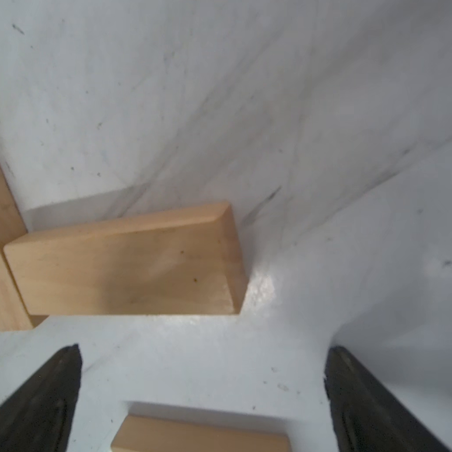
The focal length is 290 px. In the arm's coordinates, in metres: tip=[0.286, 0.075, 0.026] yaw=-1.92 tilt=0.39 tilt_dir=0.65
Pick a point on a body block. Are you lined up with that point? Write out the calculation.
Body block: at (131, 269)
Going straight down, the gripper lands at: (216, 335)
Offset right in the image ~ -0.024 m
Offset up in the image ~ 0.028 m
Image right, in the arm's axes = (cos(yaw), sin(yaw)) = (cos(-1.92), sin(-1.92)) = (-0.342, -0.940)
Image up, in the arm's axes = (-sin(yaw), cos(yaw)) = (0.940, -0.342)
Move = offset right * image right + offset up * image up = -0.024 * (-0.342, -0.940) + 0.028 * (0.940, -0.342) = (0.035, 0.013) m
New position = tip + move = (0.286, 0.075) + (0.035, 0.013) = (0.321, 0.088) m
Length of the move = sqrt(0.035**2 + 0.013**2) = 0.037 m
Lined up (within 0.02 m)? 0.037 >= 0.02, so no
